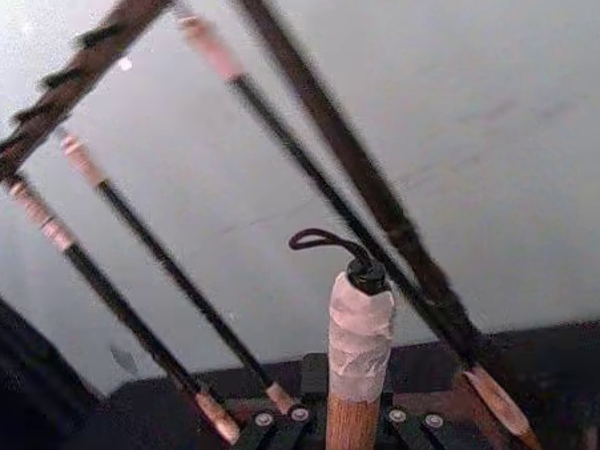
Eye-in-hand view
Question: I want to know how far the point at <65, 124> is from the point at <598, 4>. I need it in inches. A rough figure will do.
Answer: around 20 inches

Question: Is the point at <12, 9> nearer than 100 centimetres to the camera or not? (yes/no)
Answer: yes

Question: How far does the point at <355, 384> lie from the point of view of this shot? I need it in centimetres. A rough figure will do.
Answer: around 12 centimetres

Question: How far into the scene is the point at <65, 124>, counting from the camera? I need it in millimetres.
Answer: around 557 millimetres

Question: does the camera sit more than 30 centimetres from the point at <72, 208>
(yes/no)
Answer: yes

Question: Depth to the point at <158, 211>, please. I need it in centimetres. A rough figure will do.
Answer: around 58 centimetres

